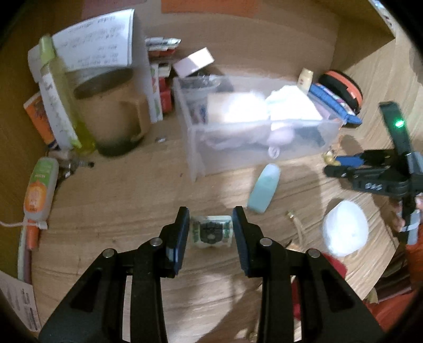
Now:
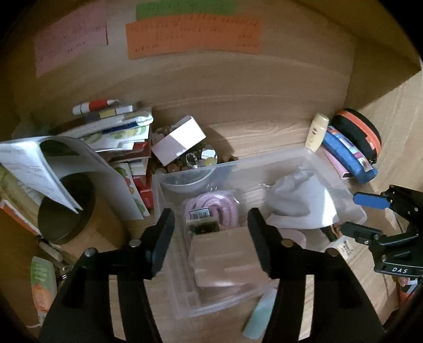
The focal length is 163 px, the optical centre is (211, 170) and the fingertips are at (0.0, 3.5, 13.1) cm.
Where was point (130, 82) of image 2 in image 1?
[160, 28]
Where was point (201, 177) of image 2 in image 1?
[209, 85]
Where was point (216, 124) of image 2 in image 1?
[221, 64]
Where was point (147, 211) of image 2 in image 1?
[161, 115]
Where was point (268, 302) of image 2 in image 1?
[272, 171]
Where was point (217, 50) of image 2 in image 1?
[225, 13]
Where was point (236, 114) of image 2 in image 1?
[237, 59]
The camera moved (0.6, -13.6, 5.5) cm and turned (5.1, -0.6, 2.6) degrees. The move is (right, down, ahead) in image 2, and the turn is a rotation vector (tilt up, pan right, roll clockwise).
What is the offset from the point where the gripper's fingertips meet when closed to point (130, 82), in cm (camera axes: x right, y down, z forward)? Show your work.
Match in image 1: (160, 28)
Lens distortion: too large to triangulate
Depth by eye ~ 19.5 cm
Right of the camera ~ -12.2 cm
Down from the camera ~ -13.3 cm
Offset = (right, down, depth) - fingertips = (-12.2, -13.3, 19.5) - (0.0, 3.5, 13.1) = (-12.2, -16.8, 6.4) cm
Between the fingers? no
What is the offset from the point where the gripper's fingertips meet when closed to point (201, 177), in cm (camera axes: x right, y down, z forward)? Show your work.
Match in image 1: (209, 85)
Lens distortion: too large to triangulate
Depth by eye ~ 21.8 cm
Right of the camera = (x - centre x) * depth / focal length = (201 - 211) * 21.8 / 163 = -1.3 cm
Down from the camera = (y - centre y) * depth / focal length = (177 - 170) * 21.8 / 163 = 0.9 cm
Offset = (right, down, depth) - fingertips = (-1.3, 0.9, 21.8) - (0.0, 3.5, 13.1) = (-1.3, -2.6, 8.7) cm
Between the fingers? no
